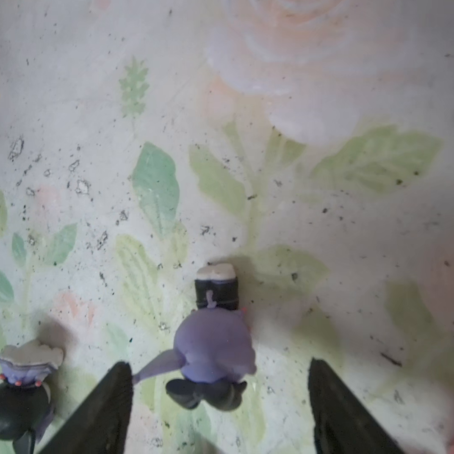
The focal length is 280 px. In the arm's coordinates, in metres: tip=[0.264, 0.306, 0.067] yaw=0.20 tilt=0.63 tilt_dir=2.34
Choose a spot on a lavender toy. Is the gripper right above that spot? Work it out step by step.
Lavender toy: at (211, 354)
Going straight down, the gripper lands at: (239, 347)
Offset right in the image ≈ -0.009 m
Offset up in the image ≈ -0.001 m
Image right, in the arm's axes = (cos(yaw), sin(yaw)) = (cos(0.20), sin(0.20)) = (0.980, 0.199)
Image up, in the arm's axes = (-sin(yaw), cos(yaw)) = (-0.199, 0.980)
Move = offset right · image right + offset up · image up = -0.009 · (0.980, 0.199) + (-0.001) · (-0.199, 0.980) = (-0.009, -0.003) m
Goal = tip + move = (0.264, 0.306) + (-0.009, -0.003) = (0.255, 0.303) m
Length of the move = √((-0.009)² + (-0.003)²) = 0.009 m
Lined up (within 0.02 m)? 0.009 < 0.02, so yes
